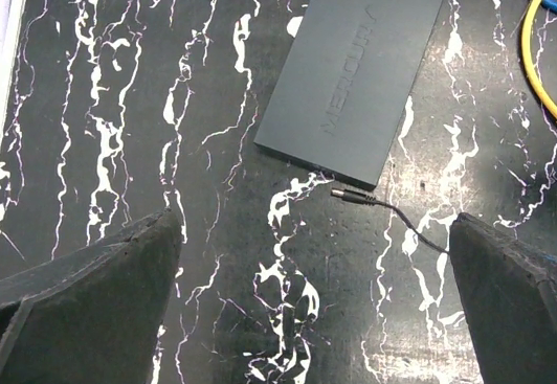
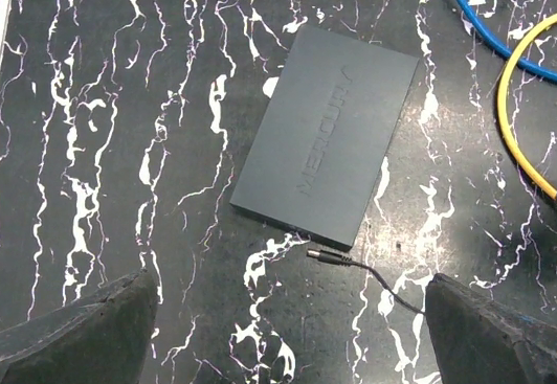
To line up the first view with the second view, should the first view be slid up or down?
down
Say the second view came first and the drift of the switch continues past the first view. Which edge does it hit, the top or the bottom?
the top
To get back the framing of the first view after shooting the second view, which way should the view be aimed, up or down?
down
